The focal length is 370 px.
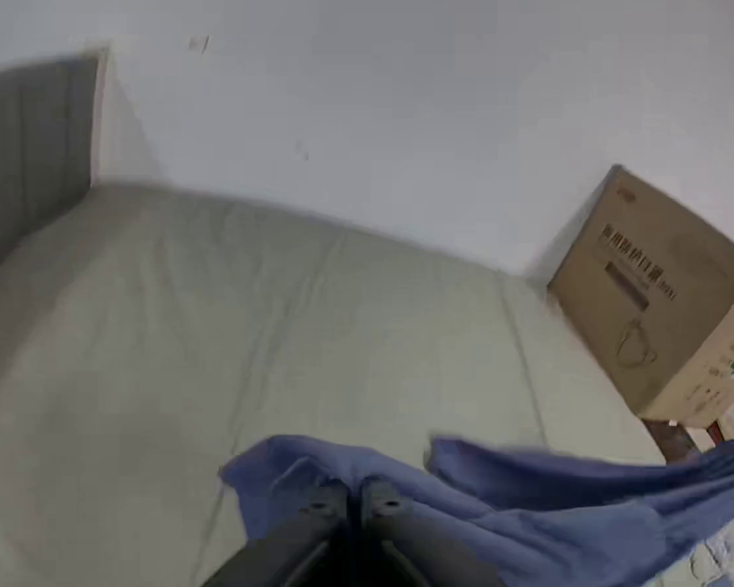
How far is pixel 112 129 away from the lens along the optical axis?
820 mm

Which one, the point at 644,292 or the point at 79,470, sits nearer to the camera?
the point at 79,470

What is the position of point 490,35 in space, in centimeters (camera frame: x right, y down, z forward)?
(32.3, -67.6, 80.0)

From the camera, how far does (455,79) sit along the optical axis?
34.14 inches

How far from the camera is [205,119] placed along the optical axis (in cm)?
85.9

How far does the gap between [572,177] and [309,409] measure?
41.58 inches

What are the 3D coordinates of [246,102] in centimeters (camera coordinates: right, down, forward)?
(-29.9, -49.3, 85.1)

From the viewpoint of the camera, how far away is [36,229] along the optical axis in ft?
1.95

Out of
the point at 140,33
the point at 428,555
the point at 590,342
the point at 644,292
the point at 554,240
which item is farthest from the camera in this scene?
the point at 554,240

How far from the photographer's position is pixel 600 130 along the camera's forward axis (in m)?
0.95

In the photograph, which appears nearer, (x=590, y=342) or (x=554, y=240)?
(x=590, y=342)

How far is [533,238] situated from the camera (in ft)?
3.79

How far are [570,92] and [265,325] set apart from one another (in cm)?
103.0

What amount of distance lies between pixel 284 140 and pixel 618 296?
1.02 meters

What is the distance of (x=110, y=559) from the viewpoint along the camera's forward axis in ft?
0.79

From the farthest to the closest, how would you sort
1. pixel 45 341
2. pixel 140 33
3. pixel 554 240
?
pixel 554 240 > pixel 140 33 > pixel 45 341

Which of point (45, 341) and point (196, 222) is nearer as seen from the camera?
point (45, 341)

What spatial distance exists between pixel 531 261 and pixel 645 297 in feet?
1.40

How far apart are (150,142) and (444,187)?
83.2 centimetres

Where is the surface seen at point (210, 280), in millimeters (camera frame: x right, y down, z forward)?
(-286, -28, 647)

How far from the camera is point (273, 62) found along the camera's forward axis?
0.80 meters

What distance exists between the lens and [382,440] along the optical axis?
19.06 inches

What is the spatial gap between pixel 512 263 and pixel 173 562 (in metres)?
1.21
